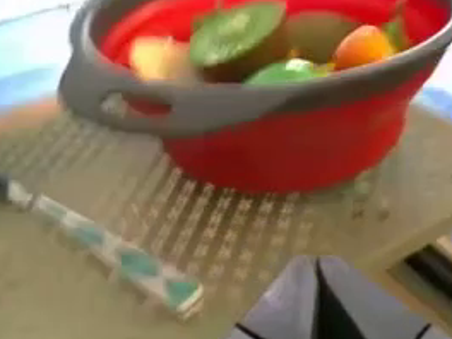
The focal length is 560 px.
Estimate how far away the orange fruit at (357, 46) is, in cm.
25.0
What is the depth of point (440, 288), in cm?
41.5
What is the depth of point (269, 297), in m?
0.084
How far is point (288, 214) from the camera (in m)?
0.266
